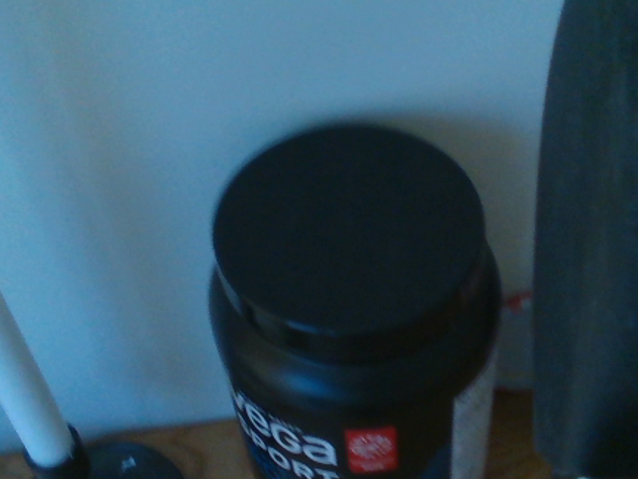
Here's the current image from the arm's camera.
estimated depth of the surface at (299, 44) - 382mm
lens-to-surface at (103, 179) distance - 418mm
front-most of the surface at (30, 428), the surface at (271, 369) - The surface at (271, 369)
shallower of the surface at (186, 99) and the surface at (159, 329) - The surface at (186, 99)
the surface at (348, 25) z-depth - 378mm
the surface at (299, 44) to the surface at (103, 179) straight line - 113mm
